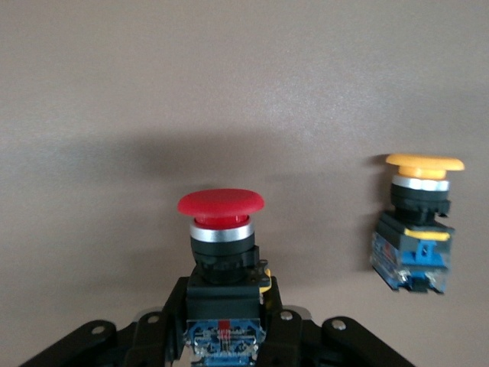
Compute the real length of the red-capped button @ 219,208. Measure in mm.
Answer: Estimated 37 mm.
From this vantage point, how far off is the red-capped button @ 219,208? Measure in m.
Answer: Around 0.128 m.
